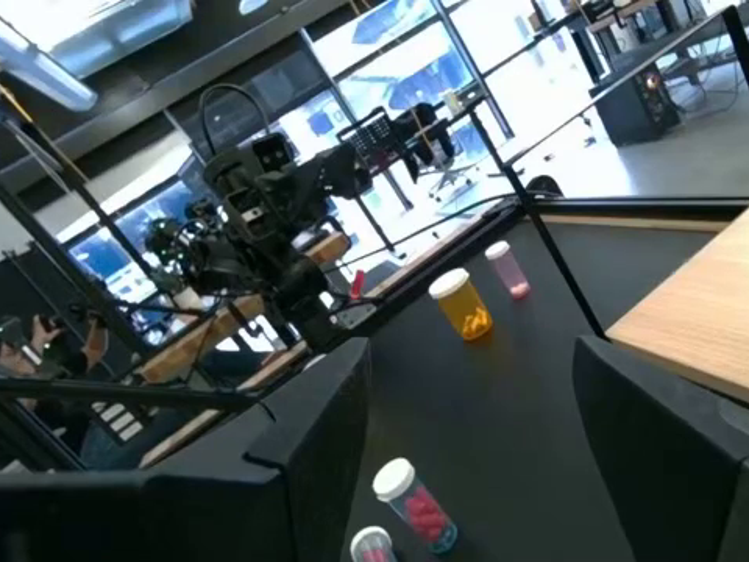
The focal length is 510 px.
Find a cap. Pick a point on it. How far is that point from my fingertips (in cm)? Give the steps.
Where the fingertips would meet: pixel (485, 366), depth ≈ 10.9 cm
Cap: pixel (395, 476), depth ≈ 30.9 cm
Forward = object depth - fingertip depth = 30.9 - 10.9 = 20.0 cm
Right of the fingertips ≈ -3.5 cm
Down from the fingertips ≈ 10.1 cm
Distance = √(forward² + right² + down²) = √(20.0² + (-3.5)² + 10.1²) = 22.7 cm
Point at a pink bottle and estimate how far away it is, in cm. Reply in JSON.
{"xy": [498, 252], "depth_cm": 57.1}
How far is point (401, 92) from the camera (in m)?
3.598
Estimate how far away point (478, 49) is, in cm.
353.6
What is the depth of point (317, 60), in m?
3.458
